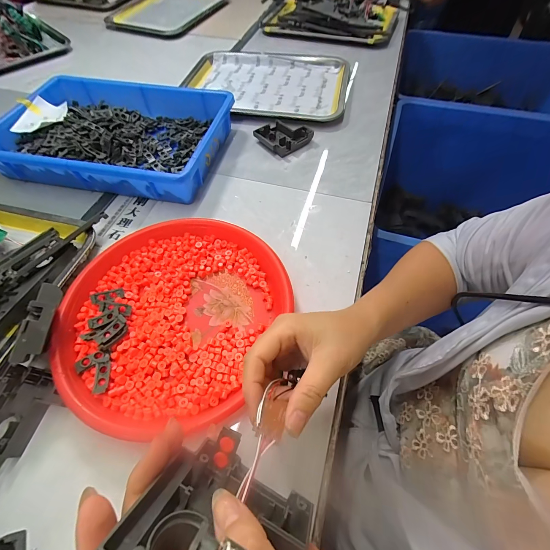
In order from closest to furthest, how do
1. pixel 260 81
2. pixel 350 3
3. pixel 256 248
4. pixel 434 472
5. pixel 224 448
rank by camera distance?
pixel 224 448
pixel 434 472
pixel 256 248
pixel 260 81
pixel 350 3

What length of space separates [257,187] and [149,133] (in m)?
0.255

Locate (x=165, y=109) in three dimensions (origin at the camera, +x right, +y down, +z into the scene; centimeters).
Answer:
(-22.3, -33.3, 56.9)

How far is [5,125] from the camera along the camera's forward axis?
477mm

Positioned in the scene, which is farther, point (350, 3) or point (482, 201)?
point (482, 201)

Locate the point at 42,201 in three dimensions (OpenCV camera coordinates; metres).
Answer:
(-0.392, -0.123, 0.473)

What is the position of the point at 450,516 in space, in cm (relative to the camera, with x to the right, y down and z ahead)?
(14.4, 19.9, 22.9)

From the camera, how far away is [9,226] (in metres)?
0.414

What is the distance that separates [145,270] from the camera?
0.359m

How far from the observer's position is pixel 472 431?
209 mm

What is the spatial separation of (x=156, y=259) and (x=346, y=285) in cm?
25.0

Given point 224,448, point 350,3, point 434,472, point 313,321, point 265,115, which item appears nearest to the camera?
point 224,448

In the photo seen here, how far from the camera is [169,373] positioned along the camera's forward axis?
29.1cm

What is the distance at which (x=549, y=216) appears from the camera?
21.8 centimetres

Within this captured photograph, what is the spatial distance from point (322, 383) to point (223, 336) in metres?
0.154

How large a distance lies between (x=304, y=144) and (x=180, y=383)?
0.437 meters

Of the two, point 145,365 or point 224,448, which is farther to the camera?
point 145,365

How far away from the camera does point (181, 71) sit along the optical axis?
2.708 feet

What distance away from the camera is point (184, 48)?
77.0 centimetres

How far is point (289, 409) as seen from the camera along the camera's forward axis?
0.181m

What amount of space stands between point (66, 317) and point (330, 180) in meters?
0.410

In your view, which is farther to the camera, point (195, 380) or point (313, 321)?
point (195, 380)

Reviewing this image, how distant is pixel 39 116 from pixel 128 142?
0.171m
